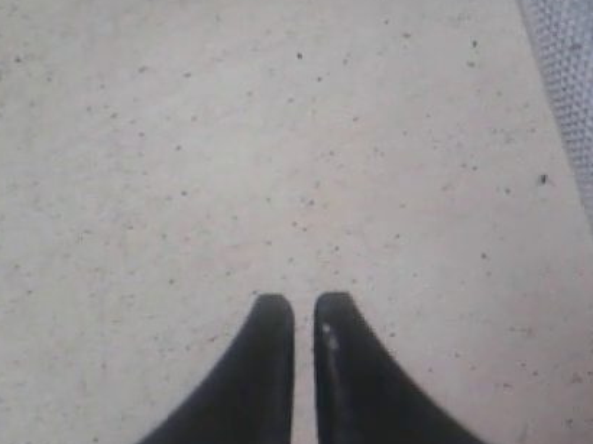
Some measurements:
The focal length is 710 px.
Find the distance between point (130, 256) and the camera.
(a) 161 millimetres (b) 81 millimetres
(a)
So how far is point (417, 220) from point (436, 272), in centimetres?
1.3 centimetres
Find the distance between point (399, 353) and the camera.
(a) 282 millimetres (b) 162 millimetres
(b)
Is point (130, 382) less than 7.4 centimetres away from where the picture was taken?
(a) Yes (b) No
(b)
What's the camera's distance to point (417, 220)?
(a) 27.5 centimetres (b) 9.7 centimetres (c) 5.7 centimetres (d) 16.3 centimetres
(d)
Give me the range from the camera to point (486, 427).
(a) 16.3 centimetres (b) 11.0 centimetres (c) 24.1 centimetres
(a)
